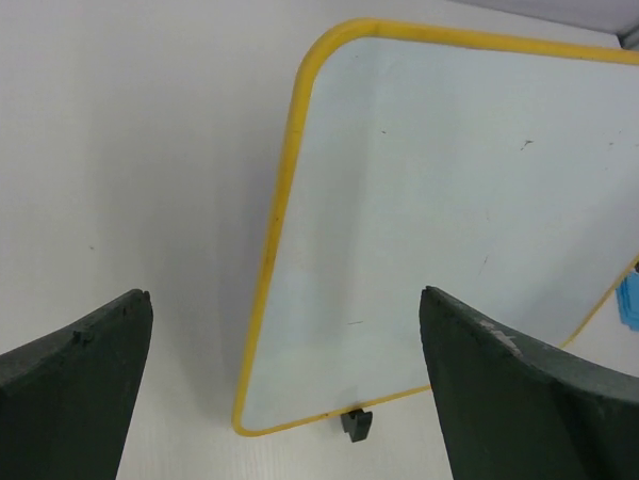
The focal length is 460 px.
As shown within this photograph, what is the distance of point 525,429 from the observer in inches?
3.32

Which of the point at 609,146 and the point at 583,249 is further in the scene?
the point at 583,249

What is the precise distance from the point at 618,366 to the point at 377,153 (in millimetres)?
488

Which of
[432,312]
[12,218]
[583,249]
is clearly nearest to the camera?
[432,312]

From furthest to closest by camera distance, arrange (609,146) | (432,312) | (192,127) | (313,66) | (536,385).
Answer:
(192,127) > (609,146) > (313,66) > (432,312) > (536,385)

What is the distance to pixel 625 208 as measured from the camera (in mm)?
340

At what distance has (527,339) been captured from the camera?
10.2 centimetres

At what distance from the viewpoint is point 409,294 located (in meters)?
0.291

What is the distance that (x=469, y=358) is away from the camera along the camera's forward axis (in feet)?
0.359

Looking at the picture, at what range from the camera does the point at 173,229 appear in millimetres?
369

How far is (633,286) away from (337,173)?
533 mm

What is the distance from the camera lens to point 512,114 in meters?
0.229

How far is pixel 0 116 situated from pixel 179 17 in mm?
186

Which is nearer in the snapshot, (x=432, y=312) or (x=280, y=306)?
(x=432, y=312)

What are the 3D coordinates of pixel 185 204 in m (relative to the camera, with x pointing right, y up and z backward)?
(-0.113, 0.030, -0.380)

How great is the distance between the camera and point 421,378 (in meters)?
0.378

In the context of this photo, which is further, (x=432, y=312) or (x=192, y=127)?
(x=192, y=127)

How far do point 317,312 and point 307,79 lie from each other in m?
0.137

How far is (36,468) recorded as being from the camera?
0.255ft

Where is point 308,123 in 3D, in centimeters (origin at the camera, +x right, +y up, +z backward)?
(-0.5, 4.6, -18.2)

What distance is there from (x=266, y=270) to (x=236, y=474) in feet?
0.656

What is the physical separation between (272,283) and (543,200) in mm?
176

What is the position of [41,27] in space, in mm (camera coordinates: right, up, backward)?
(-235, 179, -370)
